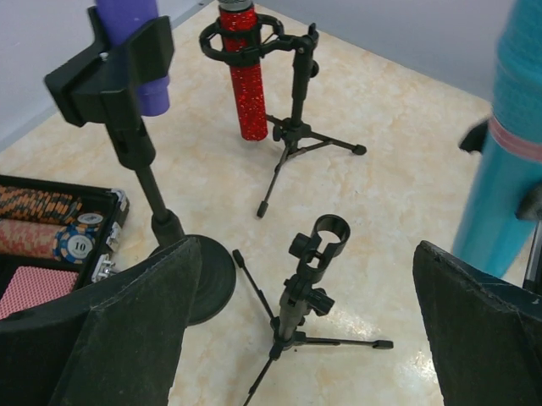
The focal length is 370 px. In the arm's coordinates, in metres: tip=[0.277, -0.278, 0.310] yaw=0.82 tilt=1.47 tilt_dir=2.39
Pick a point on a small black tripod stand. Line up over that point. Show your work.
Small black tripod stand: pixel (303, 299)
Spot straight below the gripper: (285, 375)
Error right in the picture ≈ 0.008 m
Error up in the picture ≈ 0.017 m
Picture right, in the arm's axes = (cos(yaw), sin(yaw)) = (cos(0.82), sin(0.82)) = (0.682, 0.731)
Picture up, in the arm's axes = (-sin(yaw), cos(yaw)) = (-0.731, 0.682)
Move = error right · picture right + error up · picture up = 0.008 · (0.682, 0.731) + 0.017 · (-0.731, 0.682) = (-0.007, 0.017) m
Target = tip + move = (0.277, -0.278) + (-0.007, 0.017) = (0.270, -0.261) m
Length of the move = √((-0.007)² + 0.017²) = 0.018 m
Lined up already (within 0.02 m)? 0.018 < 0.02, so yes
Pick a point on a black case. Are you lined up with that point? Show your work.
Black case: pixel (106, 200)
Spot straight below the gripper: (285, 375)
Error right in the picture ≈ -0.228 m
Error up in the picture ≈ 0.188 m
Picture right, in the arm's axes = (cos(yaw), sin(yaw)) = (cos(0.82), sin(0.82)) = (0.682, 0.731)
Picture up, in the arm's axes = (-sin(yaw), cos(yaw)) = (-0.731, 0.682)
Move = error right · picture right + error up · picture up = -0.228 · (0.682, 0.731) + 0.188 · (-0.731, 0.682) = (-0.293, -0.038) m
Target = tip + move = (0.277, -0.278) + (-0.293, -0.038) = (-0.016, -0.316) m
Length of the move = √((-0.293)² + (-0.038)²) = 0.295 m
Lined up (within 0.02 m)? 0.295 ≥ 0.02, so no
